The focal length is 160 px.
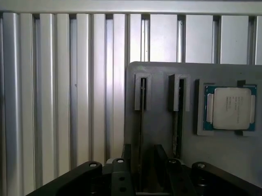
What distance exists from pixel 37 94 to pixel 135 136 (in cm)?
12.0

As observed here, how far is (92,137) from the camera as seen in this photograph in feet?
0.60

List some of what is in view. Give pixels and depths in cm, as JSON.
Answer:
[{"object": "ram", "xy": [142, 122], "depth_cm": 16.7}, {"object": "processor chip", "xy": [231, 107], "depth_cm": 15.9}, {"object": "slatted table", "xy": [62, 102], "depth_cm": 18.1}, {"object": "grey holder", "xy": [160, 69], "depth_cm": 17.2}]

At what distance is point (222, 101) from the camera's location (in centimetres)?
15.9

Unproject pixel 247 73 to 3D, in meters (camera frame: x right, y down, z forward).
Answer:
(0.126, -0.029, 0.172)

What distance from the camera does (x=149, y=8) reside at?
17.6 centimetres

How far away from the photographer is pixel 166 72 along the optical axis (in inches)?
6.76

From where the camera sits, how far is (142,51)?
0.18 metres

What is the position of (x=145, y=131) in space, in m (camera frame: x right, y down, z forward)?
(0.016, 0.034, 0.174)

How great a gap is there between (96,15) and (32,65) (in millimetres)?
91

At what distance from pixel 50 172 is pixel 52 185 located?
0.13 meters

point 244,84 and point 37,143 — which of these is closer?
point 244,84

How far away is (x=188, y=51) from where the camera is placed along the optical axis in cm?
17.8

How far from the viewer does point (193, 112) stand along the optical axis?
17.2 centimetres

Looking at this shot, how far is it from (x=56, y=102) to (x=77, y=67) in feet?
0.15

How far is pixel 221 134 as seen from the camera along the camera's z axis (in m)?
0.17
